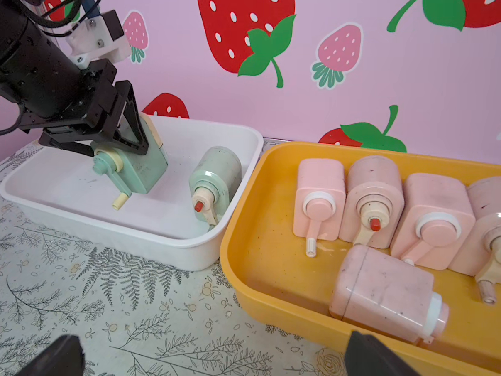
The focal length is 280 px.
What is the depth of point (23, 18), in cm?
22.5
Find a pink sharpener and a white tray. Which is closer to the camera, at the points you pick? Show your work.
Pink sharpener: at (321, 174), depth: about 32.8 cm
White tray: at (64, 196), depth: about 48.9 cm
Depths: 32.8 < 48.9
Closer: pink sharpener
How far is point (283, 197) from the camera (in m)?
0.421
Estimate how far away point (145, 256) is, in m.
0.352
